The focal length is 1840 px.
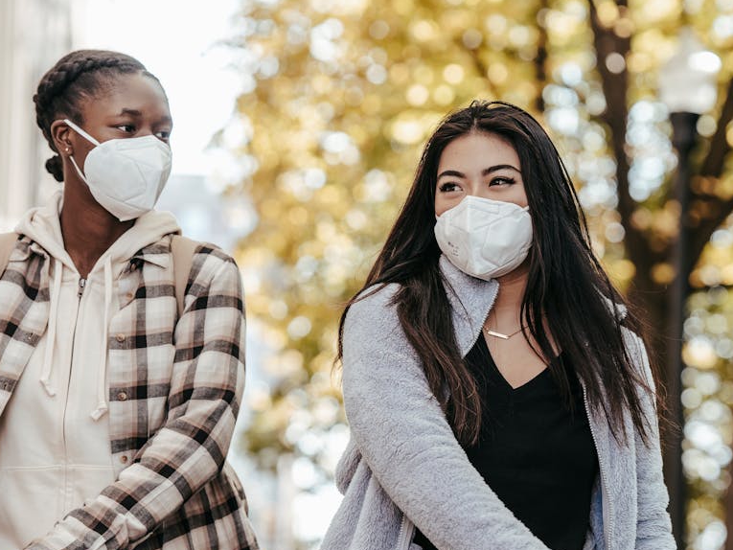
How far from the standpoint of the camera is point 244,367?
4.52m

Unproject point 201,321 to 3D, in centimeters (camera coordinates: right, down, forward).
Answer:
(-40, 11, 446)

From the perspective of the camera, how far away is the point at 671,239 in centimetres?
1902

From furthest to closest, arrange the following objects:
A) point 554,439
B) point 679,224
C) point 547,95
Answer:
point 547,95, point 679,224, point 554,439

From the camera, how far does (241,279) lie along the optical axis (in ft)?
15.0

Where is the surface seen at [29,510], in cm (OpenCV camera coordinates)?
(-79, 55, 430)

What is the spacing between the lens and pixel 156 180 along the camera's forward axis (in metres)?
4.52

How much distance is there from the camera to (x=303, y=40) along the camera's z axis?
19.1 meters

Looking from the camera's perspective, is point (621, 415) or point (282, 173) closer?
point (621, 415)

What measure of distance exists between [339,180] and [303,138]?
744mm

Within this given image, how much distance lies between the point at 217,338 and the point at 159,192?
1.44 feet

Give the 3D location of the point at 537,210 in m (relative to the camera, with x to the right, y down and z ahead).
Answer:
(0.39, -0.15, 4.23)

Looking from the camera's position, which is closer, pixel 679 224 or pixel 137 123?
pixel 137 123

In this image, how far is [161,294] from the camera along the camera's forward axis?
4.51m

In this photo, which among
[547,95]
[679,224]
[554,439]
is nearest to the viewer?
[554,439]

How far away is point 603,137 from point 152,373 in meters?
16.7

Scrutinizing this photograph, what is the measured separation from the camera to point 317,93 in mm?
19188

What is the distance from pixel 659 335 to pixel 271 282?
1837 centimetres

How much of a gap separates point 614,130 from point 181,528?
14183 millimetres

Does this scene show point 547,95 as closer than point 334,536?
No

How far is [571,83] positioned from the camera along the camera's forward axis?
2015 cm

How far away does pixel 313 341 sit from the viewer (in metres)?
22.0

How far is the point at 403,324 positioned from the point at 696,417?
22574 mm
